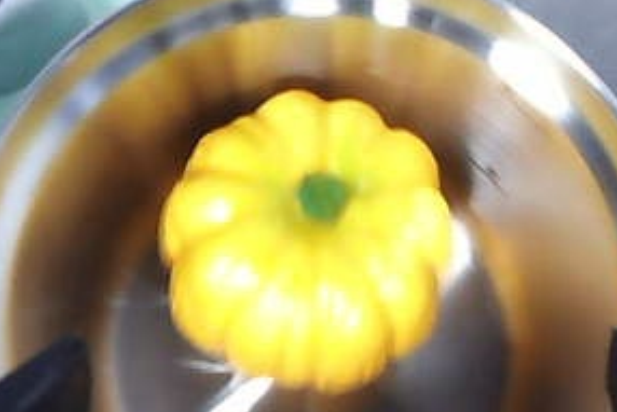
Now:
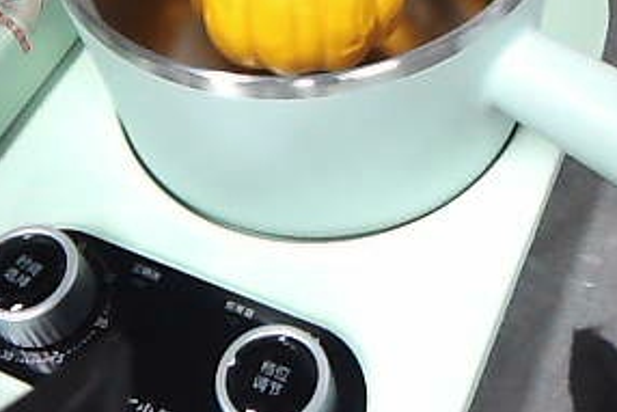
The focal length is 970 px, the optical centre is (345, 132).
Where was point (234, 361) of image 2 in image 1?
out of view
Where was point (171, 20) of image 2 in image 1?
[128, 269]
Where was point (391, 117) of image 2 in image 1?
out of view
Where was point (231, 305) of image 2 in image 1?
out of view
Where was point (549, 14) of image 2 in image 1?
hidden
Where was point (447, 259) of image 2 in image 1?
out of view
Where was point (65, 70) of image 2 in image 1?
out of view
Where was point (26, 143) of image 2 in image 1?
out of view
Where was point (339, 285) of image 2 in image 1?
out of view
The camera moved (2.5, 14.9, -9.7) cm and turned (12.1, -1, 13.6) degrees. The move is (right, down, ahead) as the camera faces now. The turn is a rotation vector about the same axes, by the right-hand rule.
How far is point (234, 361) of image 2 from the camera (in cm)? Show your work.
Same point in image 1: out of view, so can't triangulate
Estimated depth ≈ 27.9 cm
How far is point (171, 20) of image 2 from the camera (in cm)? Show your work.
Same point in image 1: (128, 269)
Lens distortion: small
Corrected for the turn = (128, 269) rotated by (-12.1, 1, -13.6) degrees = (199, 534)
Parallax in y = 534 - 20 = 514 px
Pixels from centre = 534 - 132 = 402 px
Depth = (focal length · move down - pixels from centre · move ahead) / parallax = (970 · 14.9 - 402 · (-9.7)) / 514 = (14453 - (-3899.4)) / 514 = 18352.4 / 514 = 35.7 cm
